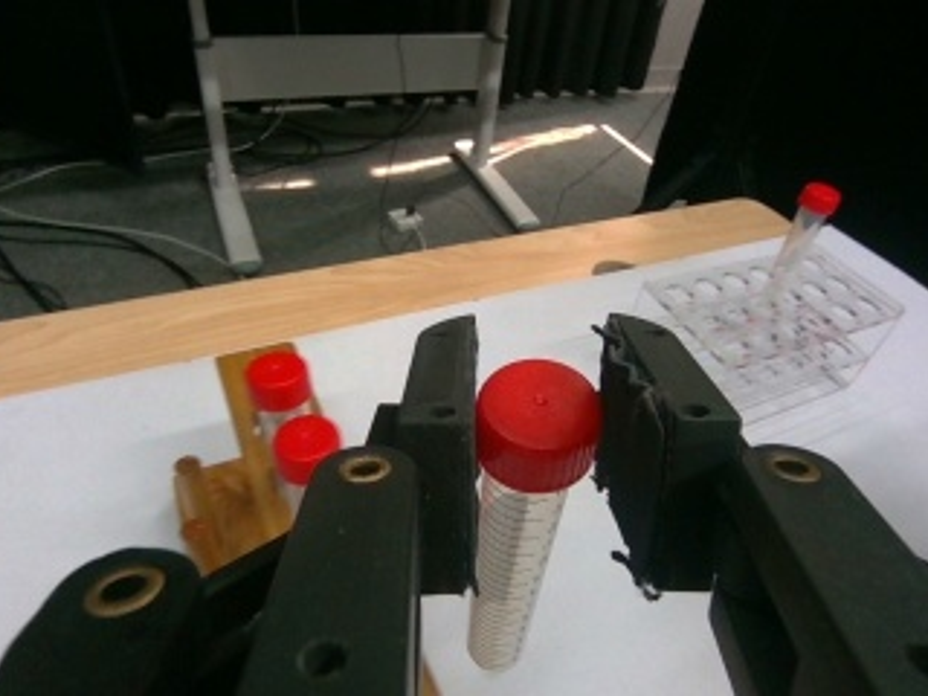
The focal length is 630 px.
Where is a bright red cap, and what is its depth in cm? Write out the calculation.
Pixel: (279, 378)
Endpoints: (247, 381), (308, 381)
Apparent span = 308 - 247 = 61 px
Physical span ≈ 1.9 cm
Depth = focal length × physical span / apparent span = 630 × 1.9 / 61 = 19.6 cm
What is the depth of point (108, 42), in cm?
128.6
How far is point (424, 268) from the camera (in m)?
0.524
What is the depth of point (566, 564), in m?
0.317
